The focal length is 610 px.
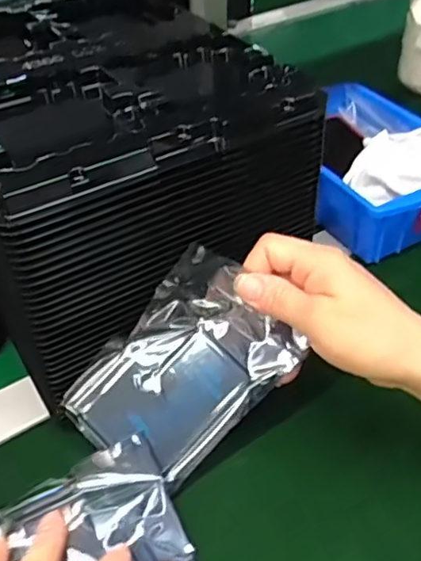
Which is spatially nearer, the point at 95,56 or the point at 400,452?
the point at 400,452

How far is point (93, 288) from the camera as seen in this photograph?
0.34 metres

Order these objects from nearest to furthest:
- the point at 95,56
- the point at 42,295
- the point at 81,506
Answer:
the point at 42,295, the point at 81,506, the point at 95,56

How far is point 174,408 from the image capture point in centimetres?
37.2

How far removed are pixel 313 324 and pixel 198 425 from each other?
0.10m

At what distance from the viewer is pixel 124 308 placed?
0.36 metres

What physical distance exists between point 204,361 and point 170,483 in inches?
2.92

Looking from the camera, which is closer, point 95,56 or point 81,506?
point 81,506

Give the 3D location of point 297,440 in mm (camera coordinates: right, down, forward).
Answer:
(54, 99, 379)

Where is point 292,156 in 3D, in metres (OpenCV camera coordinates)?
(0.054, -0.081, 0.392)

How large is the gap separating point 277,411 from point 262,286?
0.09m

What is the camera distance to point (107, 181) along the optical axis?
31.4 cm

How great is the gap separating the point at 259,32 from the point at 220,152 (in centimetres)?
74.1

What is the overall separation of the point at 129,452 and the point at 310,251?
0.16 meters

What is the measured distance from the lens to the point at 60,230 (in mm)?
317

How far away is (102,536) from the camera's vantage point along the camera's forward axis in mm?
338

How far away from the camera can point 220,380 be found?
37.0 cm

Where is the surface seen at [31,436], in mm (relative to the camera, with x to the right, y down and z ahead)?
(-119, 103, 406)

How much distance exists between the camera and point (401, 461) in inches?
14.11

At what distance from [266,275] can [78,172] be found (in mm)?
123

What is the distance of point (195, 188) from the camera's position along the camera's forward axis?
0.36m

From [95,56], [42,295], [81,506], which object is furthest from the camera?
[95,56]
